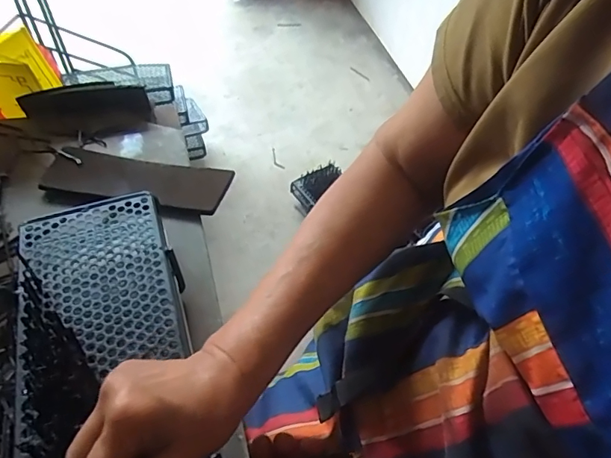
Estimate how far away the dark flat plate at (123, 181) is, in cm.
67.0
